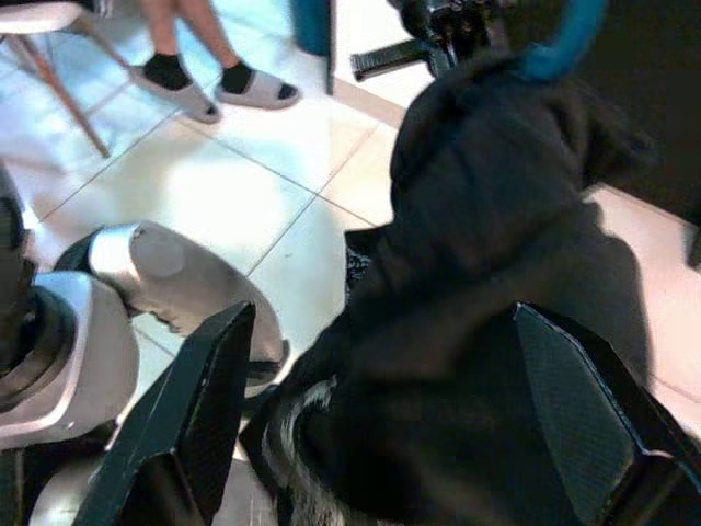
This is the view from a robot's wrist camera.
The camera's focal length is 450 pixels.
Operator: From where this photo was taken, how far away is the spot at pixel column 164, row 462?
Robot: 2.6 inches
Operator: What is the distance between the camera and the spot at pixel column 50, row 445?
Robot: 12.3 inches
Operator: Depth reading at the spot at pixel column 238, row 401?
Robot: 3.8 inches
Operator: Can you tell how far the spot at pixel column 551, row 358 is from the camera?
Robot: 3.8 inches
Operator: Would the spot at pixel column 65, row 399 be more than 18 inches from the camera in this shot?
Robot: no
Operator: Guess how far the spot at pixel column 296, row 238 is from the lens.
Robot: 43.0 inches
